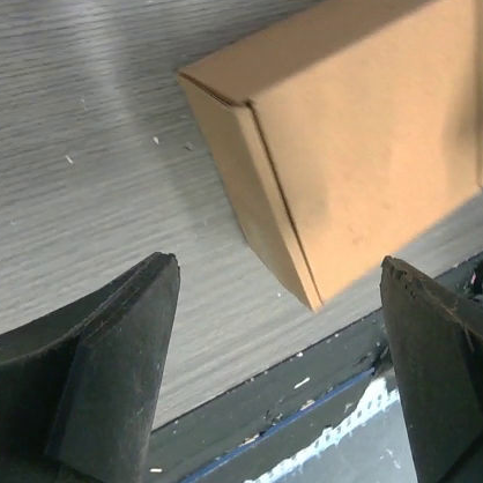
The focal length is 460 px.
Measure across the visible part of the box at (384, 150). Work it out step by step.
Actual size ~ 11.1 cm
Endpoints: (317, 6), (422, 231)
Size in pixels = sqrt((422 - 317)**2 + (231 - 6)**2) = 248 px
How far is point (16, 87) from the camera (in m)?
0.155
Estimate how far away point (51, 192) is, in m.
0.176
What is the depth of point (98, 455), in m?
0.085
